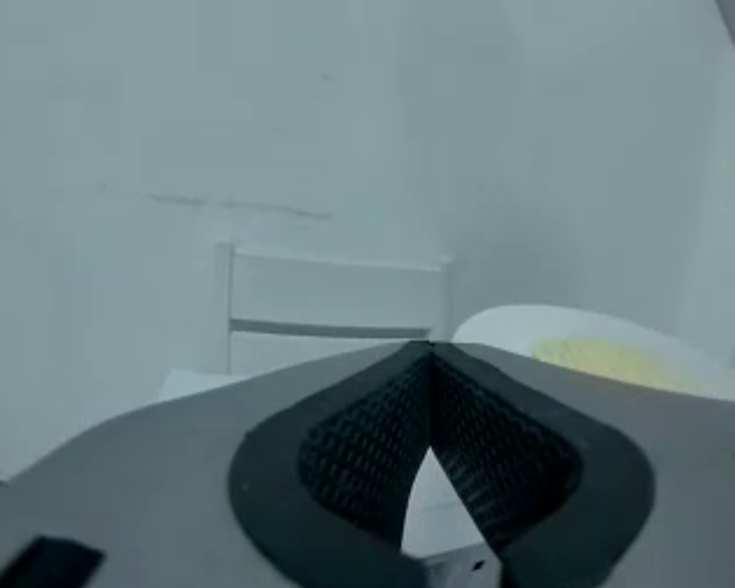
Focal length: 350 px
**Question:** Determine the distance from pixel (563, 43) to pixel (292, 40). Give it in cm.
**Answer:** 46.2

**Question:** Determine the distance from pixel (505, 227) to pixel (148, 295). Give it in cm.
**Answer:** 58.6

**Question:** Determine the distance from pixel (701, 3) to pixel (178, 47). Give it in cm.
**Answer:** 111.7

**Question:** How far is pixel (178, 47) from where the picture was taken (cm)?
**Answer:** 39.7

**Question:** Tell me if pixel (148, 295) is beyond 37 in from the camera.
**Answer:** no

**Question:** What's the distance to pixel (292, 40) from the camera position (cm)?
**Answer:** 40.8

